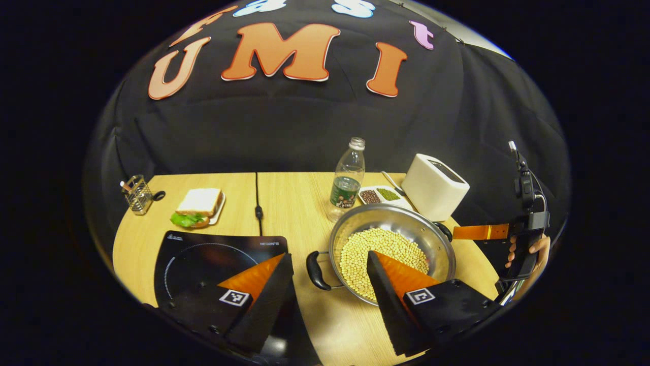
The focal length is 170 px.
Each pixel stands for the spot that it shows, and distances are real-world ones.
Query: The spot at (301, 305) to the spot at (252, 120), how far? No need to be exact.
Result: 0.60 m.
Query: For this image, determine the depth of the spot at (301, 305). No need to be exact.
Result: 0.21 m.
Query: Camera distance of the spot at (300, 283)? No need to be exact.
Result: 0.25 m.
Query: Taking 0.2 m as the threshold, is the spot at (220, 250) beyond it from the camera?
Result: Yep.
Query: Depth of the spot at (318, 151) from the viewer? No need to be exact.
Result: 0.61 m.
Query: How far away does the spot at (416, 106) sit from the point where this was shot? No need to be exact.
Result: 0.55 m.
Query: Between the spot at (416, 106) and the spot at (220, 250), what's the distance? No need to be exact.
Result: 0.85 m.
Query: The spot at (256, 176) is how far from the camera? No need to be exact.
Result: 0.56 m.
